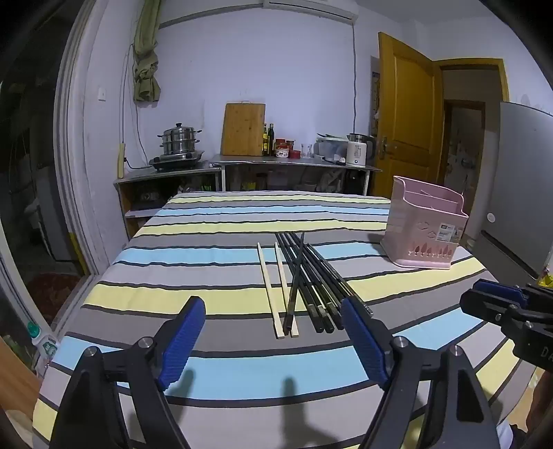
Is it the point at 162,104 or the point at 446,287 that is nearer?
the point at 446,287

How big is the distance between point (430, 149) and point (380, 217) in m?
1.691

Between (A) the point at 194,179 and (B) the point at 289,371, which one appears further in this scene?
(A) the point at 194,179

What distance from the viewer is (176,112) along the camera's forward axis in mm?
1350

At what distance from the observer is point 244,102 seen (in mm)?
1410

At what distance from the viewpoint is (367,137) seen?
1.259 m

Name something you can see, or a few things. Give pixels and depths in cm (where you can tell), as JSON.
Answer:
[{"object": "steel counter", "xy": [294, 162], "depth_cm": 131.9}, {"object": "pink utensil basket", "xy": [424, 224], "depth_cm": 28.3}, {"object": "kettle", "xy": [357, 150], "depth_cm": 128.2}, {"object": "striped tablecloth", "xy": [207, 249], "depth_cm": 35.0}, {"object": "grey fridge", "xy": [521, 180]}, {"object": "yellow door", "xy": [408, 114], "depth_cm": 125.7}]

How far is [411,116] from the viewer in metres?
1.271

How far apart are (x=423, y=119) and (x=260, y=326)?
2075 mm

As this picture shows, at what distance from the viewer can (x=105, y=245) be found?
103.1 cm

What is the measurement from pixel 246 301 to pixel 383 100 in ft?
5.674

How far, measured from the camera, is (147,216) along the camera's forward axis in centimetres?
125.6

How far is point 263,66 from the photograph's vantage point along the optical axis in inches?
50.42

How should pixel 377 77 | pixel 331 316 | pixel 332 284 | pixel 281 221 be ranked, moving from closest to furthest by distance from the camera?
pixel 331 316 → pixel 332 284 → pixel 281 221 → pixel 377 77

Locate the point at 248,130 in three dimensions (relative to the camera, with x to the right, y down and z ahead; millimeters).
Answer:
(-195, -853, 1473)

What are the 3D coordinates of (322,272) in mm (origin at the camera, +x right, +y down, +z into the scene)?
(71, 45, 300)

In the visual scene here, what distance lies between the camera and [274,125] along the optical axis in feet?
5.053

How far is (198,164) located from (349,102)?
4.576 feet
